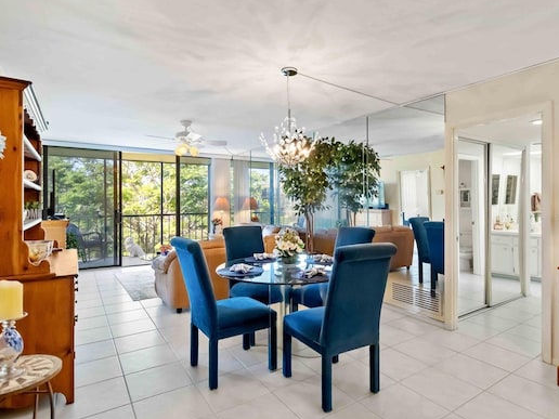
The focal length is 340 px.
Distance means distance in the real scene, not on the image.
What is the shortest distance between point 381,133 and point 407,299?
2.49m

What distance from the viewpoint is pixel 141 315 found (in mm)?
4117

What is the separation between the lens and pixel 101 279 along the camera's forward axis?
602 centimetres

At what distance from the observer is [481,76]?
3136mm

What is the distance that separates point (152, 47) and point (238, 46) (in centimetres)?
68

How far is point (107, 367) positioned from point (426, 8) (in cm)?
353

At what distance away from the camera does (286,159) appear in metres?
3.74

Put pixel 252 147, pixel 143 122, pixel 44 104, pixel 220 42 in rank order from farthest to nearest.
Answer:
pixel 252 147, pixel 143 122, pixel 44 104, pixel 220 42

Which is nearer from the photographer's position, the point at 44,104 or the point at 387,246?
the point at 387,246

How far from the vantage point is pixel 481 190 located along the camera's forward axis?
415 cm

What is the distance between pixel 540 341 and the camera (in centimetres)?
319

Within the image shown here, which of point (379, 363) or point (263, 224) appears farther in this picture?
point (263, 224)

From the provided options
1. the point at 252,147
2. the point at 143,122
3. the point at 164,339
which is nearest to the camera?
the point at 164,339

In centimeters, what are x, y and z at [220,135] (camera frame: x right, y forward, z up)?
(-106, 619, 133)

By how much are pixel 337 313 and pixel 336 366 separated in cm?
88

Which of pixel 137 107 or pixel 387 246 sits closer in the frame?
pixel 387 246

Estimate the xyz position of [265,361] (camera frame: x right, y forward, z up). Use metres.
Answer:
(-0.11, 2.92, -1.30)

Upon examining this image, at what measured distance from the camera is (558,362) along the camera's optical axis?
2.73 meters

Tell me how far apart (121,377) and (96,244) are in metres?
5.04

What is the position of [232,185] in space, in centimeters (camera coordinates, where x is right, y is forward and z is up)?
(-113, 827, 58)

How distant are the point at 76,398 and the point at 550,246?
12.6 ft

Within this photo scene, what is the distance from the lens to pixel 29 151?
304 centimetres

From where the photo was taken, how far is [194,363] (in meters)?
2.82
